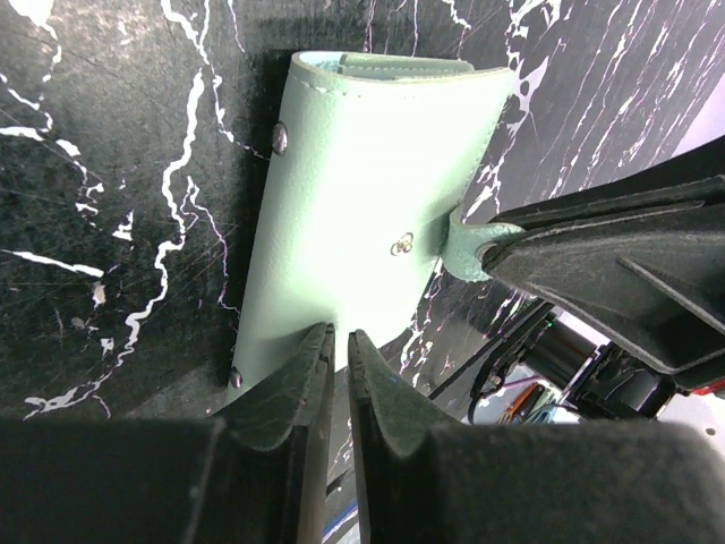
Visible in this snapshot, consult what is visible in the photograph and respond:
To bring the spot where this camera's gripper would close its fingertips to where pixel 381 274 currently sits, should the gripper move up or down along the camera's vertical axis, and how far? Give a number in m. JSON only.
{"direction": "up", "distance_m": 0.018}

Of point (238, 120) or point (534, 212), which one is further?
point (534, 212)

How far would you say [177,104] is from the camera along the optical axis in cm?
8.7

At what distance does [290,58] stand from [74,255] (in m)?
0.057

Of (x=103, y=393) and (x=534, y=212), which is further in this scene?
(x=534, y=212)

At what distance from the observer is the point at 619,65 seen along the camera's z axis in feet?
0.854

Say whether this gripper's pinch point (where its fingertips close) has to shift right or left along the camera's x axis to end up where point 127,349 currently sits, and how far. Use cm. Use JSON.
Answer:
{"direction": "left", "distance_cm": 4.7}

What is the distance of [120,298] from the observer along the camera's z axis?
0.332 feet

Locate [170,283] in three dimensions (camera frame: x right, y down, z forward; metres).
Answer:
(-0.044, 0.003, 0.109)

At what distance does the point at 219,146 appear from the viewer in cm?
9.9

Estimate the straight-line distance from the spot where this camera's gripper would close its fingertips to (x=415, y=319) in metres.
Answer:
0.104

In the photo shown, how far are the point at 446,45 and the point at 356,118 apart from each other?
0.059 metres

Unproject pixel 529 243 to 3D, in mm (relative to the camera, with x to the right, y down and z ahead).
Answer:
(47, -8, 140)

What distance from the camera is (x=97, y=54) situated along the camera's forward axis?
0.237 ft

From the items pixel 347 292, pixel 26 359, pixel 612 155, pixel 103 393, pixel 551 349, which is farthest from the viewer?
pixel 551 349

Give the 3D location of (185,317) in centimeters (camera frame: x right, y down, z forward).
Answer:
(-4.4, 1.1, 12.0)

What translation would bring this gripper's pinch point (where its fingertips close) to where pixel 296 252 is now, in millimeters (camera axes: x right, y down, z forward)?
(-8, -24, -36)

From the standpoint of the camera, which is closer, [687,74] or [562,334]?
[687,74]

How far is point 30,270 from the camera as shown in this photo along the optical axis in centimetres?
8.3

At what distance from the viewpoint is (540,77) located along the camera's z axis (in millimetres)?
195

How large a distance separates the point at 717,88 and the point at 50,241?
2.274ft

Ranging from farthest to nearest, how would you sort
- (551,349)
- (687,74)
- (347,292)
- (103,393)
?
(551,349) → (687,74) → (347,292) → (103,393)

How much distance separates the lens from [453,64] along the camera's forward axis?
12.7 cm

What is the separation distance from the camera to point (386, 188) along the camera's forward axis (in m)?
0.119

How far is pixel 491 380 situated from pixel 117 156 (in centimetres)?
46.6

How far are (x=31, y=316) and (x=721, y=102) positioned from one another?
2.302ft

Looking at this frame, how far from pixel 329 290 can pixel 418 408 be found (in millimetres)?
54
